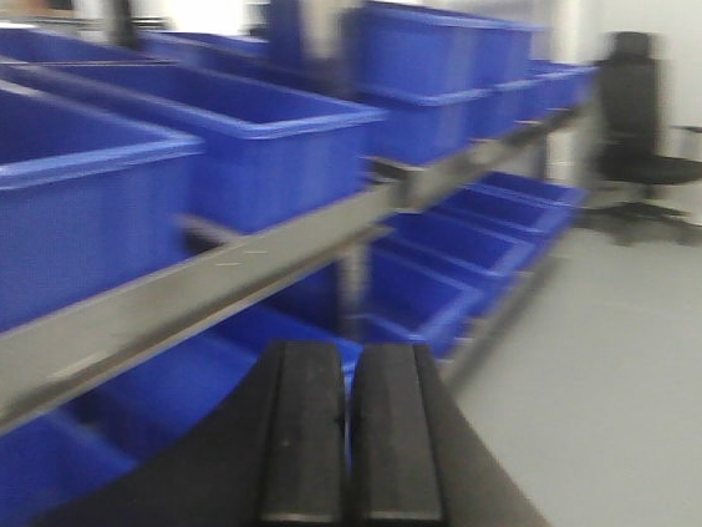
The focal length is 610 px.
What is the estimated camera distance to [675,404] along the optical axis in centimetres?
223.6

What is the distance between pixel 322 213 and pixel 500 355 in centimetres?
165.9

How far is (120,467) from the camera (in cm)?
94.4

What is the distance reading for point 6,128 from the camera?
826mm

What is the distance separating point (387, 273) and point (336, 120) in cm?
91.5

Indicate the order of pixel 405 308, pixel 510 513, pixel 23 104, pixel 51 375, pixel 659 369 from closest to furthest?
pixel 510 513, pixel 51 375, pixel 23 104, pixel 405 308, pixel 659 369

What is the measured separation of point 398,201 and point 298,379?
102.6cm

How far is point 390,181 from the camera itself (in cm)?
111.6

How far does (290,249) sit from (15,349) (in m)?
0.408

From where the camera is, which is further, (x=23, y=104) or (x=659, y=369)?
(x=659, y=369)

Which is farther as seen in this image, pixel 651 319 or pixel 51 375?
pixel 651 319

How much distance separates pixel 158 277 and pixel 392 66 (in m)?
0.712

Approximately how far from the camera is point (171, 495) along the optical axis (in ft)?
0.234

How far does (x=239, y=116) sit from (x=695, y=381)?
6.820 feet

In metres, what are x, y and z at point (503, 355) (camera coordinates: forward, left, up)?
(2.418, -0.587, -0.355)

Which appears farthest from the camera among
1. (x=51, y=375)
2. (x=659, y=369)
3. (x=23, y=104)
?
(x=659, y=369)

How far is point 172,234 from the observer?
71.9 centimetres

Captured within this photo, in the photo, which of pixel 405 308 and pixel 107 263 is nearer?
pixel 107 263

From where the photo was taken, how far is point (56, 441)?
3.465 feet

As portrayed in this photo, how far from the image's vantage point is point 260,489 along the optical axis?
76mm

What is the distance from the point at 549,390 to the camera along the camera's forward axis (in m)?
2.242

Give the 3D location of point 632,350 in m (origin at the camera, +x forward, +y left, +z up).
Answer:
(2.551, -1.134, -0.350)

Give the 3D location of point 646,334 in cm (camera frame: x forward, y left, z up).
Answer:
(269.1, -125.4, -30.0)
